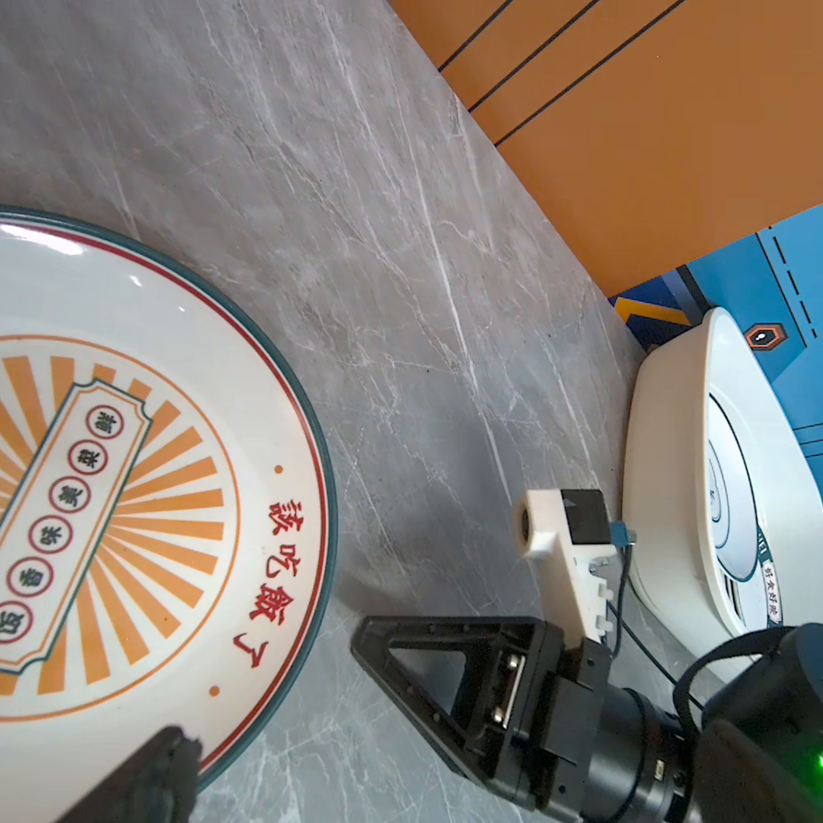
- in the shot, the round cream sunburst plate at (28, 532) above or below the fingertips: Above.
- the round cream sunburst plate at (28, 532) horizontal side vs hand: Left.
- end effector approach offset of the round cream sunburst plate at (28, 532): 0.093 m.
